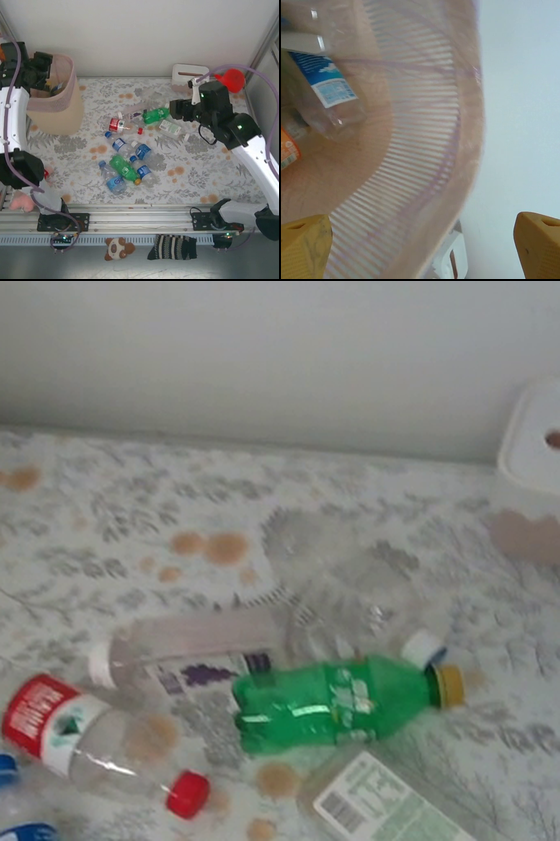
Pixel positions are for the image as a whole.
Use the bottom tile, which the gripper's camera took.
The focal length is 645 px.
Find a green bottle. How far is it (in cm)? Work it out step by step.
Pixel: (340, 701)
Opposite edges: (236, 716), (442, 688)
Apparent span = √((442 − 236)² + (716 − 688)²) = 208 px
True span ≈ 14.3 cm
Distance from the camera = focal length × true span / apparent span = 645 × 14.3 / 208 = 44.3 cm
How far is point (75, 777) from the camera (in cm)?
45.0
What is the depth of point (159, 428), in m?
0.747
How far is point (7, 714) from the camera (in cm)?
46.1
